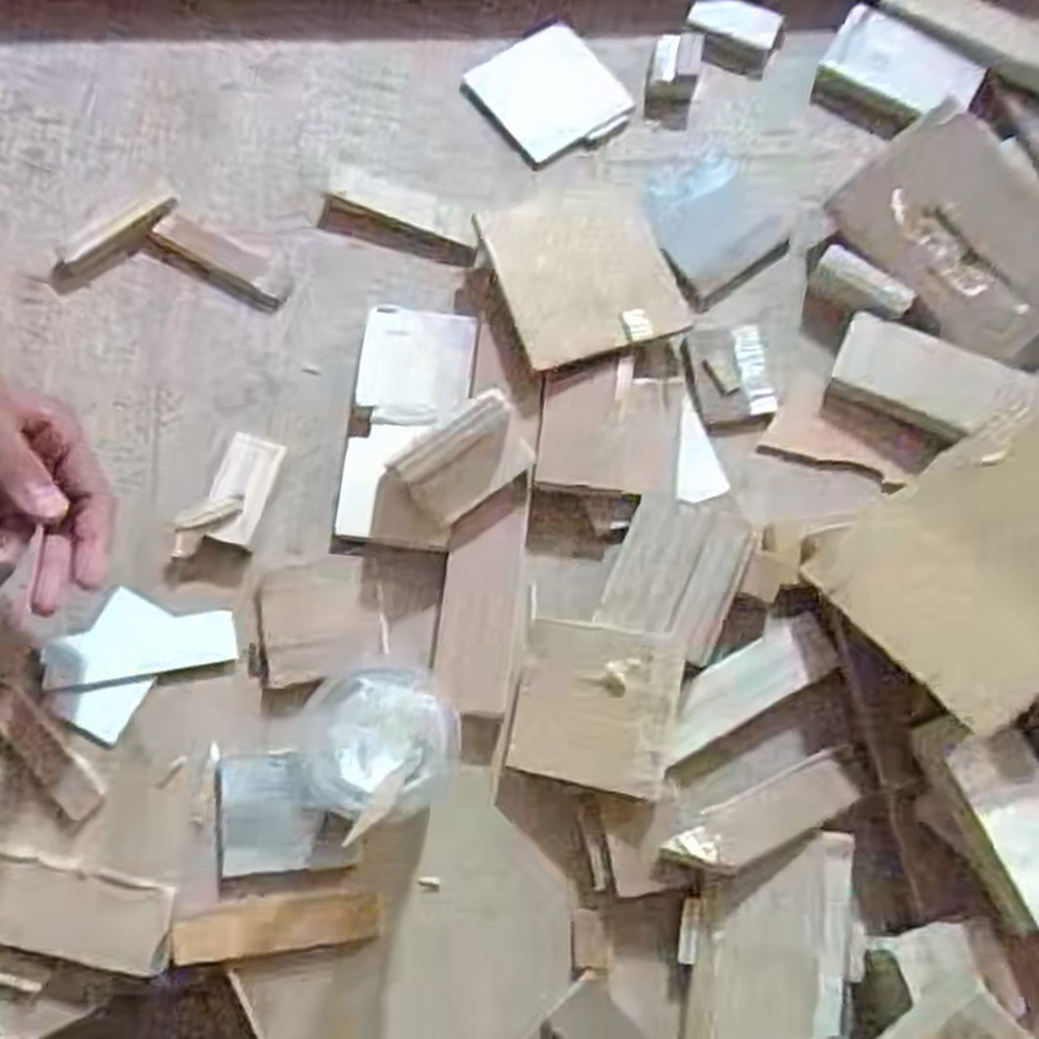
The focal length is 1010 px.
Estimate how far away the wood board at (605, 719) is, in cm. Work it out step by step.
Edges: (615, 626), (585, 788)
Real size ≈ 8.5 cm
Size in the image = √((615 − 585)² + (788 − 626)²) = 165 px
Distance = focal length × real size / size in the image = 1010 × 8.5 / 165 = 52.0 cm
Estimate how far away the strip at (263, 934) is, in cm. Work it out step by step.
Edges: (169, 939), (381, 910)
Real size ≈ 10.7 cm
Size in the image = √((381 − 169)² + (939 − 910)²) = 214 px
Distance = focal length × real size / size in the image = 1010 × 10.7 / 214 = 50.5 cm
